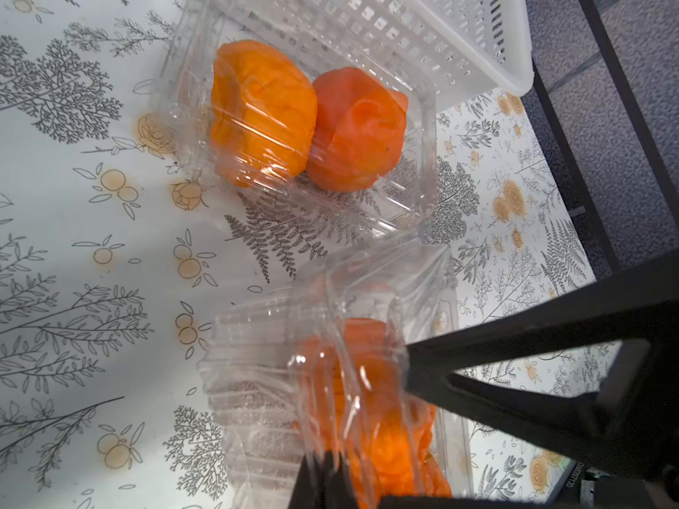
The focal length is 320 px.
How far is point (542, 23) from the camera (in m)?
0.50
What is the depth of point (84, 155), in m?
0.17
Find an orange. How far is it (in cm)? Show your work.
Location: (264, 96)
Endpoints: (213, 112), (315, 116)
Size in the image = √((315 - 213)² + (116 - 112)²) = 102 px
Actual size ≈ 5.7 cm
Distance = focal length × actual size / size in the image = 320 × 5.7 / 102 = 17.9 cm
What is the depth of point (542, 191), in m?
0.45
